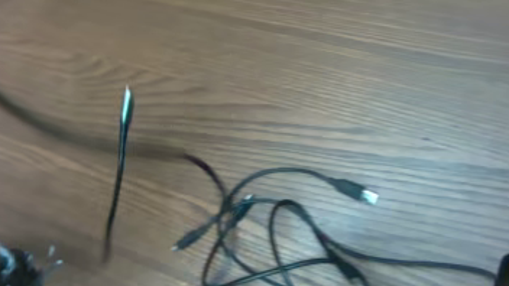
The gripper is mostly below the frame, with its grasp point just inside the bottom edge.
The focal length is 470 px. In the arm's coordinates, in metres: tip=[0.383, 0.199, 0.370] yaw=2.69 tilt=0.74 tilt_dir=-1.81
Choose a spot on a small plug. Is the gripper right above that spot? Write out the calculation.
Small plug: at (352, 188)
Spot straight below the gripper: (345, 253)
Offset right in the image ≈ 0.008 m
Offset up in the image ≈ 0.063 m
Image right, in the arm's axes = (cos(yaw), sin(yaw)) = (cos(2.69), sin(2.69)) = (-0.900, 0.436)
Image up, in the arm's axes = (-sin(yaw), cos(yaw)) = (-0.436, -0.900)
Move = offset right × image right + offset up × image up = 0.008 × (-0.900, 0.436) + 0.063 × (-0.436, -0.900) = (-0.035, -0.053) m
New position = tip + move = (0.383, 0.199) + (-0.035, -0.053) = (0.348, 0.146) m
Distance to move = √((-0.035)² + (-0.053)²) = 0.064 m
Lined up (within 0.02 m)? 0.064 ≥ 0.02, so no
